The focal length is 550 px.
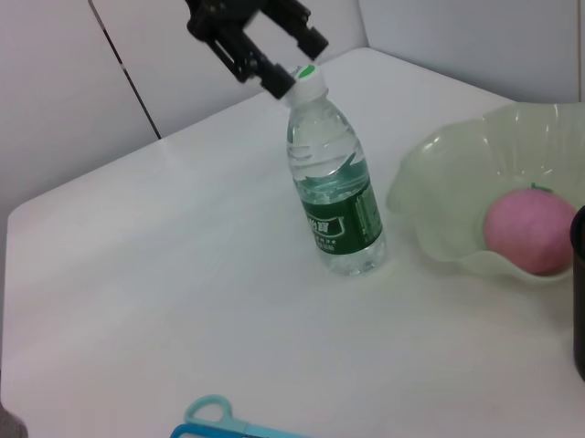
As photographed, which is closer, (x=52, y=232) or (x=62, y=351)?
(x=62, y=351)

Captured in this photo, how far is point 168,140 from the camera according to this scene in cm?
82.1

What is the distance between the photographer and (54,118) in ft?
2.530

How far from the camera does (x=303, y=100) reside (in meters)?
0.389

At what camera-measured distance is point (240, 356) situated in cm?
43.8

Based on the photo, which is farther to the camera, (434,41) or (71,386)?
(434,41)

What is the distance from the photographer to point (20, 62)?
0.718m

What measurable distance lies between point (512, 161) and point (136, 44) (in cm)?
52.8

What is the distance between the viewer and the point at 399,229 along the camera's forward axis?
0.505 metres

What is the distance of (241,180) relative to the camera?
664mm

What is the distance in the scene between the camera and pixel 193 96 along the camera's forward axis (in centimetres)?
84.2

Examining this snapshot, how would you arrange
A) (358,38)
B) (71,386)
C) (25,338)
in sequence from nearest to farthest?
(71,386) < (25,338) < (358,38)

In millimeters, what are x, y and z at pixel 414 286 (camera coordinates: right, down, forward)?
(93, 53, 444)

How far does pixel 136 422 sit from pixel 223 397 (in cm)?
6.9

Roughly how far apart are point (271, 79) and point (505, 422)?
0.847 feet

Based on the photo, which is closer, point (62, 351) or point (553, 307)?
point (553, 307)

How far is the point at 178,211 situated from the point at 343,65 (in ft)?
1.236

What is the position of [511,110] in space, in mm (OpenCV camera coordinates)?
(194, -100, 508)

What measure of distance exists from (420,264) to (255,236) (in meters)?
0.177

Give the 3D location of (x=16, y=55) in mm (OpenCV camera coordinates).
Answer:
(-359, -211, 712)

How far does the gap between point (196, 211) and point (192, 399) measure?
0.264 metres

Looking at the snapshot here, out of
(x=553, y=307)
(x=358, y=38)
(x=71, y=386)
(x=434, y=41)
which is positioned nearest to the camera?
(x=553, y=307)

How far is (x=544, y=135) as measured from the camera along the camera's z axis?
1.625ft
